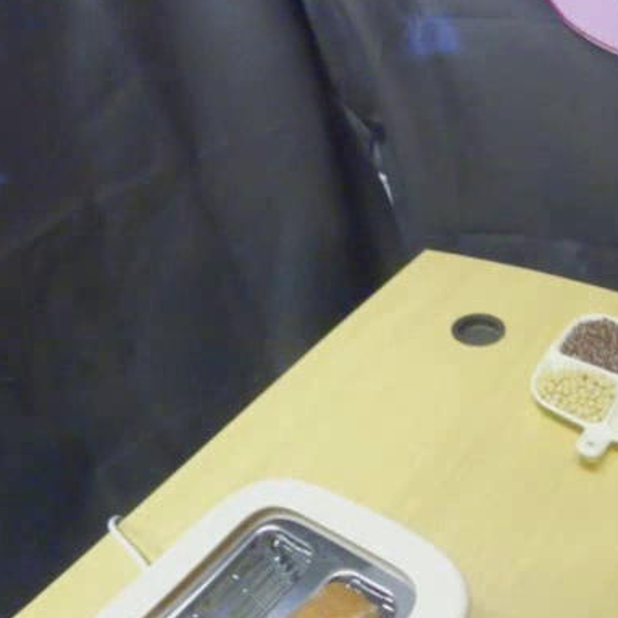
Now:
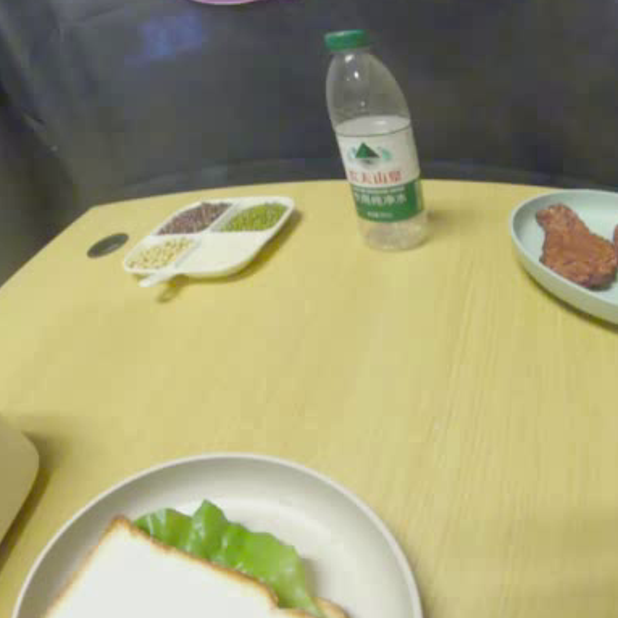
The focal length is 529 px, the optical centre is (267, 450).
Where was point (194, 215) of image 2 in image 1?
[601, 337]
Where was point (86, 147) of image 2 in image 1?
[435, 173]
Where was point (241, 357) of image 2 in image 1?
out of view
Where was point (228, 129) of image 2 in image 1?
[617, 211]
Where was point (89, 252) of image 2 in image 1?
[454, 331]
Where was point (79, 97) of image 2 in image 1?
[439, 113]
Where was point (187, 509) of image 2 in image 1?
out of view
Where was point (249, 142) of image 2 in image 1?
out of view
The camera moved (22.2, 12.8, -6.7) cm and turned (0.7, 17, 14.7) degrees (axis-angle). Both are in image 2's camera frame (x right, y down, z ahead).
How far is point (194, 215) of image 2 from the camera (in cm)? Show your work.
Same point in image 1: (601, 337)
Lens distortion: too large to triangulate
Depth ≈ 53.9 cm
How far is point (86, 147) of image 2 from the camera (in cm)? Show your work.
Same point in image 1: (435, 173)
Lens distortion: too large to triangulate
Depth ≈ 69.7 cm
